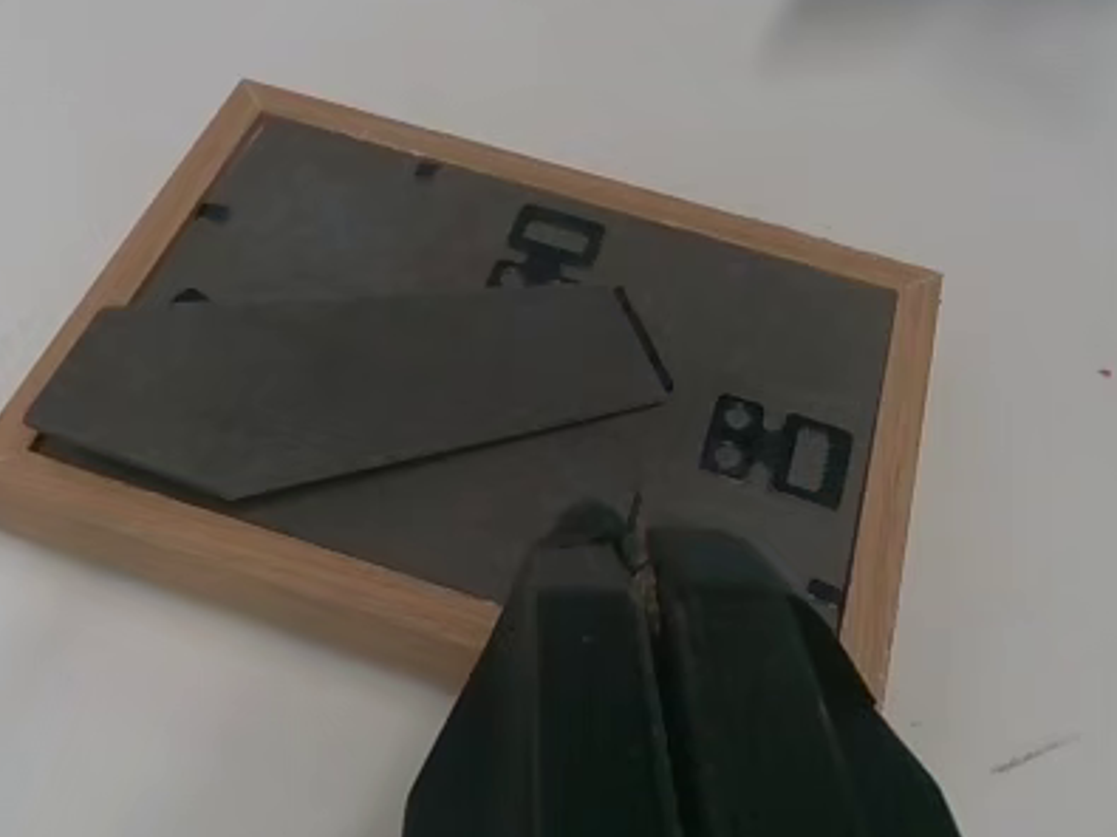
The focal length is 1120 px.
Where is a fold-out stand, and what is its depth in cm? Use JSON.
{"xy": [343, 383], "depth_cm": 17.5}
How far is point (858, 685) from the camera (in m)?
0.071
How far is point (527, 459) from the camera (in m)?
0.171
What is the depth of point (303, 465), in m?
0.166
